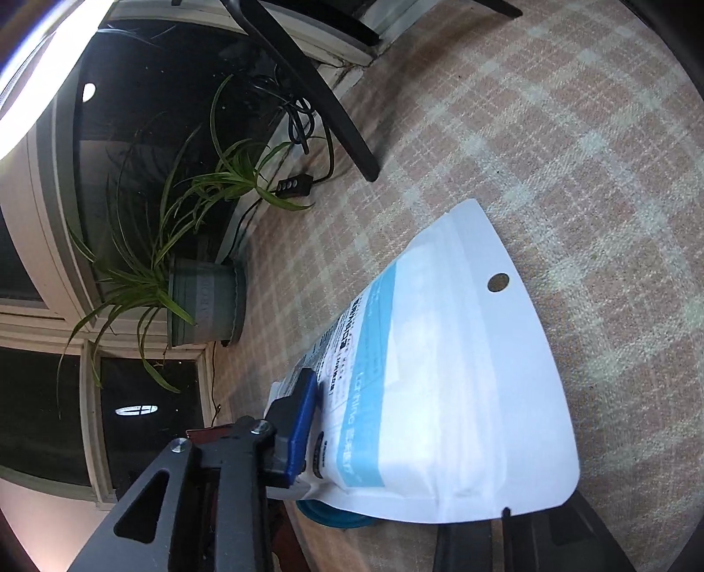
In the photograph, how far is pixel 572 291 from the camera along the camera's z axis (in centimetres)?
7.8

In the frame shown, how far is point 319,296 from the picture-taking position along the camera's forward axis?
21.5cm

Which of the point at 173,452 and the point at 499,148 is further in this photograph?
the point at 499,148

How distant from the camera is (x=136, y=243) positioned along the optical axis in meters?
0.293

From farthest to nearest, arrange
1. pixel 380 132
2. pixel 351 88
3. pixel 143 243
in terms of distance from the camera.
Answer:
pixel 143 243 > pixel 351 88 > pixel 380 132

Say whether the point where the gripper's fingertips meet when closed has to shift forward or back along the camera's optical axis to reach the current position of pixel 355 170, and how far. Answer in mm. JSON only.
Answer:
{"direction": "forward", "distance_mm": 59}

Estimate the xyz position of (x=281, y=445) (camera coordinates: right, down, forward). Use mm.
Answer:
(-23, 47, 79)

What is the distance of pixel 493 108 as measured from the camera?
0.099 m

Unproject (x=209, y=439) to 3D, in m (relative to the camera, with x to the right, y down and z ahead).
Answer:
(-0.172, 0.162, 0.266)

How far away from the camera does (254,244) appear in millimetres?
364

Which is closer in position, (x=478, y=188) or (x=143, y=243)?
(x=478, y=188)

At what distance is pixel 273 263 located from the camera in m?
0.300

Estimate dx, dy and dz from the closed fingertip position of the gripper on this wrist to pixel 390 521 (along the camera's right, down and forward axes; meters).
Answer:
(0.024, 0.108, 0.008)

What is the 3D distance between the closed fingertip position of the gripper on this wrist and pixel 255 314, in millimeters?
245

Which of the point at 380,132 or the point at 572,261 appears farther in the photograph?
the point at 380,132

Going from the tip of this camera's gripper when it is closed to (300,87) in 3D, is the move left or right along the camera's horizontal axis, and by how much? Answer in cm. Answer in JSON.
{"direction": "left", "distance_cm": 3.0}

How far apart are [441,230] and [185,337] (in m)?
0.363

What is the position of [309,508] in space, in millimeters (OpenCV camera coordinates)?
(-26, 125, 131)

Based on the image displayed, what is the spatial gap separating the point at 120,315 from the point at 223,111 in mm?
552

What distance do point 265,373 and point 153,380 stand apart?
516 millimetres

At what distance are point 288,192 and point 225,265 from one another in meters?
0.199

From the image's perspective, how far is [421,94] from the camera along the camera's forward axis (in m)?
0.136

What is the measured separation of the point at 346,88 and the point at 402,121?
0.370 ft

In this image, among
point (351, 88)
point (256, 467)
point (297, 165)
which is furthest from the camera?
point (297, 165)

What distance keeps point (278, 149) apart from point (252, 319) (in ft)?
0.722

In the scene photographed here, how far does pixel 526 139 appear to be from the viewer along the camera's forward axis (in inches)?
3.48

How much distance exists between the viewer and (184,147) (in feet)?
0.692
